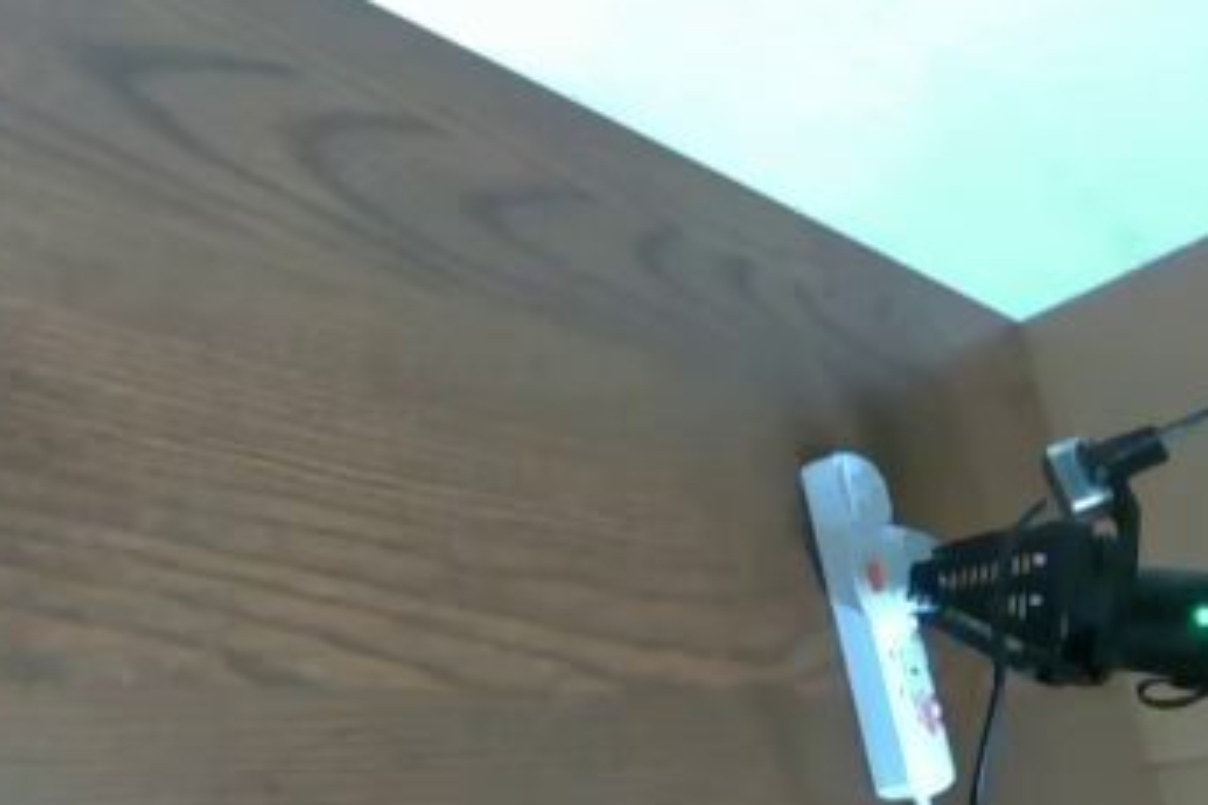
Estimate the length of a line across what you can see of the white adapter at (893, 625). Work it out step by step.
Physical size ≈ 20.6 cm
Opposite edges: (854, 455), (932, 792)
Size in the image = √((932 − 854)² + (792 − 455)²) = 346 px
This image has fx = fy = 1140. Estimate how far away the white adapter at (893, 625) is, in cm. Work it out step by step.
Depth = focal length × physical size / size in the image = 1140 × 20.6 / 346 = 67.9 cm
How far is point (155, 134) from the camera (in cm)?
45.8
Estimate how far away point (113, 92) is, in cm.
45.0
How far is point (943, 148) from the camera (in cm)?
78.9
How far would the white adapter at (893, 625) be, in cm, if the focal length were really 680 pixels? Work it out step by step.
Depth = focal length × physical size / size in the image = 680 × 20.6 / 346 = 40.5 cm
